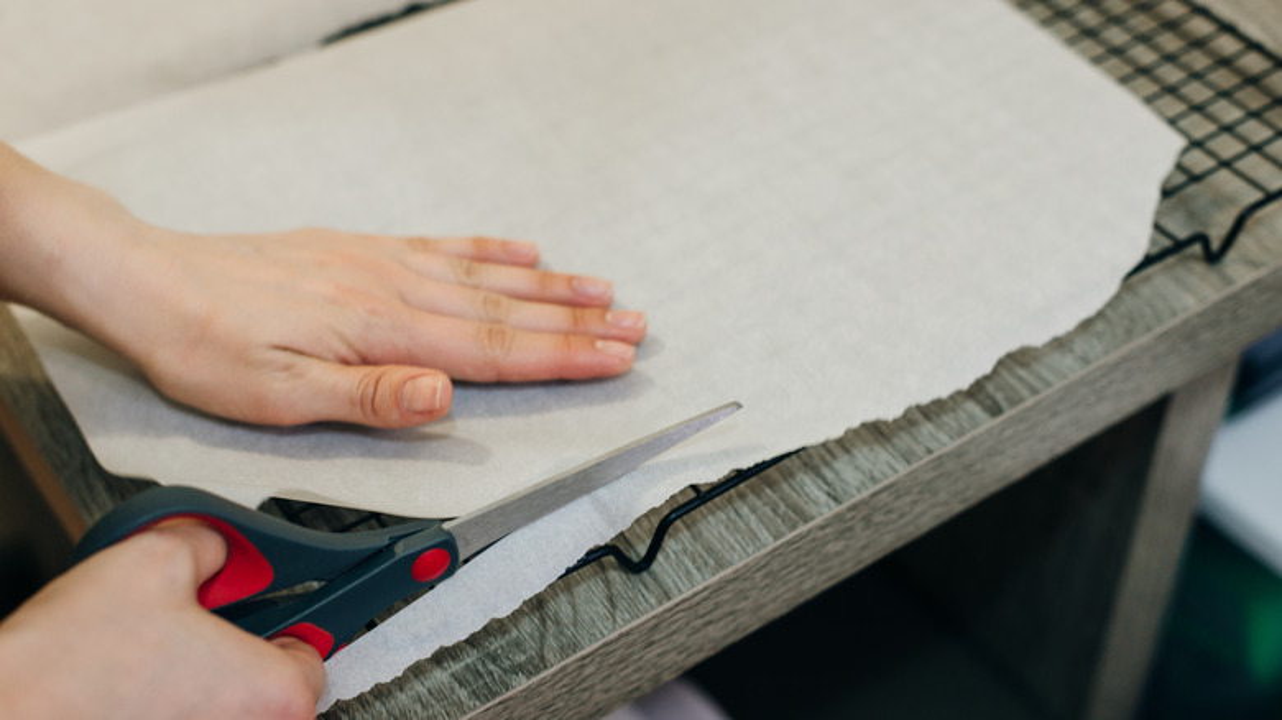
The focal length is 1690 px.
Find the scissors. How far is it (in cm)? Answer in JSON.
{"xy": [355, 556], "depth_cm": 48.6}
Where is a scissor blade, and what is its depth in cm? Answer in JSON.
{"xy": [571, 485], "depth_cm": 51.2}
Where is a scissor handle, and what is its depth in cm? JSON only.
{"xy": [245, 543], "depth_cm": 47.3}
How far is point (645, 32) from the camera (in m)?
0.694
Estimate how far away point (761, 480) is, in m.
0.535
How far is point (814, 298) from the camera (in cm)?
57.7
